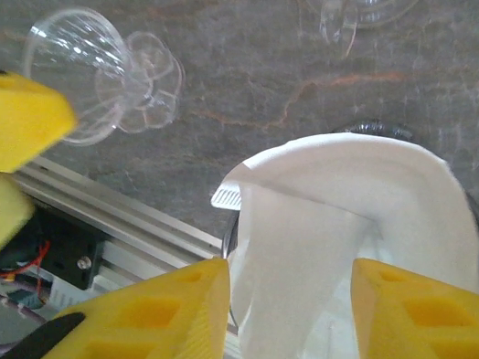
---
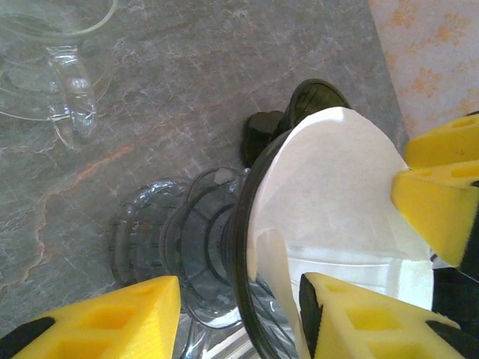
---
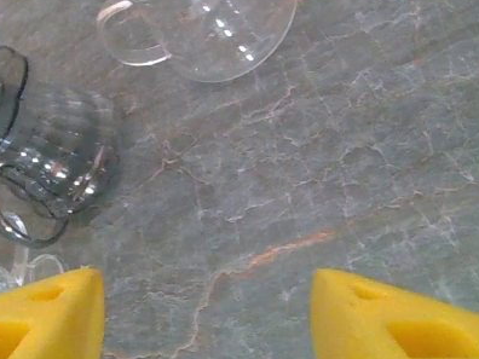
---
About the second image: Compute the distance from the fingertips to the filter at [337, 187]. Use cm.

7.1 cm

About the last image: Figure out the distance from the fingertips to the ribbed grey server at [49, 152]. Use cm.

25.8 cm

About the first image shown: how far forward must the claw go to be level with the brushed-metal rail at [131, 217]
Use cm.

22.9 cm

